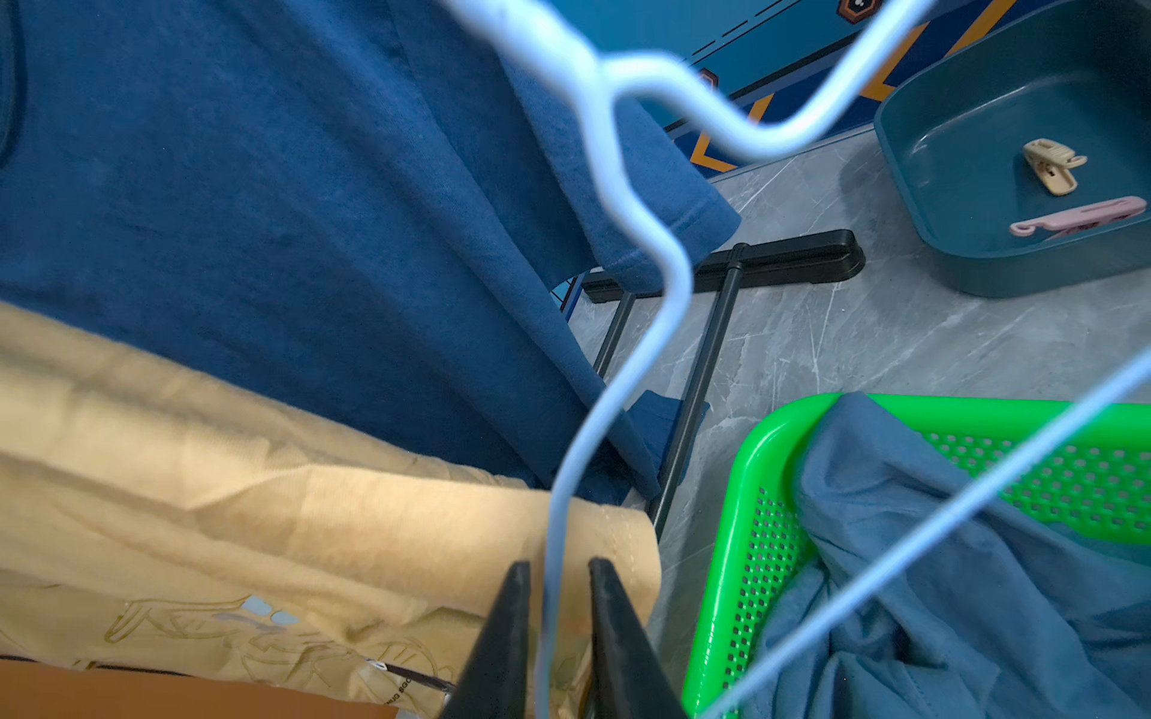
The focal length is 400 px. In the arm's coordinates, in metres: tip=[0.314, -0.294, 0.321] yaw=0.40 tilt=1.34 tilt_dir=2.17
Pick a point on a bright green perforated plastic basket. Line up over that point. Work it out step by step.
Bright green perforated plastic basket: pixel (765, 540)
Where the gripper would land: (578, 586)
Gap right in the picture: about -0.012 m, after correcting for the viewing angle (in raw pixels, the point is right of the landing spot)
Gap up in the picture: about 0.083 m
Picture right, in the arm's axes = (cos(yaw), sin(yaw)) = (cos(0.40), sin(0.40)) = (0.921, 0.389)
Picture up, in the arm's axes = (-sin(yaw), cos(yaw)) = (-0.389, 0.921)
Move = gap right * picture right + gap up * picture up = -0.012 * (0.921, 0.389) + 0.083 * (-0.389, 0.921) = (-0.043, 0.072) m
New position = tip + move = (0.314, -0.294) + (-0.043, 0.072) = (0.271, -0.222) m
Distance to move = sqrt((-0.043)^2 + 0.072^2) = 0.084 m
Lined up before moving (within 0.02 m)? 0.084 >= 0.02, so no
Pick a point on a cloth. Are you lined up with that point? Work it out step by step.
Cloth: pixel (1009, 627)
Where the gripper would land: (578, 586)
Gap right in the picture: about 0.085 m
Gap up in the picture: about 0.019 m, after correcting for the viewing angle (in raw pixels, the point is below the landing spot)
Picture right, in the arm's axes = (cos(yaw), sin(yaw)) = (cos(0.40), sin(0.40)) = (0.921, 0.389)
Picture up, in the arm's axes = (-sin(yaw), cos(yaw)) = (-0.389, 0.921)
Move = gap right * picture right + gap up * picture up = 0.085 * (0.921, 0.389) + 0.019 * (-0.389, 0.921) = (0.071, 0.051) m
New position = tip + move = (0.314, -0.294) + (0.071, 0.051) = (0.385, -0.243) m
Distance to move = sqrt(0.071^2 + 0.051^2) = 0.087 m
Lined up (within 0.02 m)? 0.087 >= 0.02, so no
